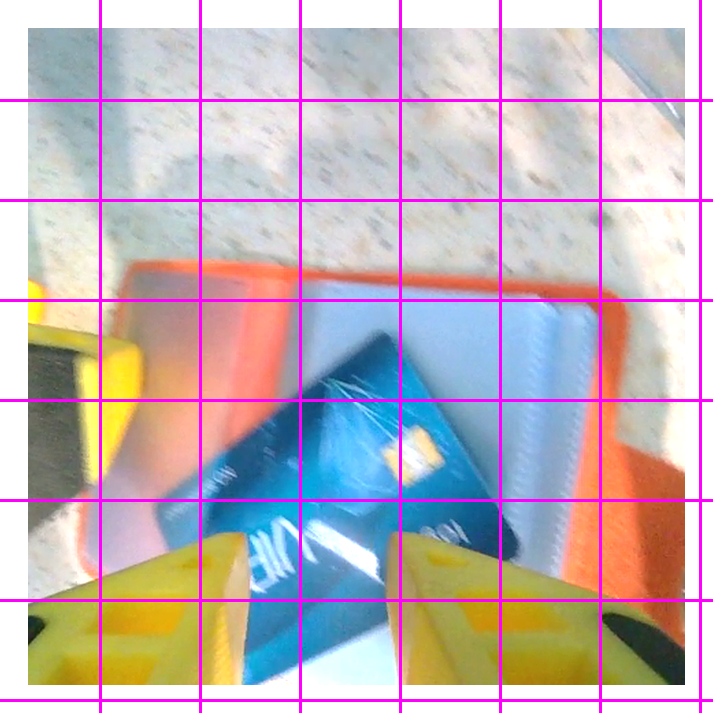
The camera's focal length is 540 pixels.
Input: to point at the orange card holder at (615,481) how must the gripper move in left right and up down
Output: Right 5.9 centimeters and up 0.4 centimeters.
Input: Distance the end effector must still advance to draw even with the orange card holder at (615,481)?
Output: About 1.6 centimeters.
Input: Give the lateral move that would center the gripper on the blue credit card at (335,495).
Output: Right 0.5 centimeters.
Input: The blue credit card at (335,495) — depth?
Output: About 13.1 centimeters.
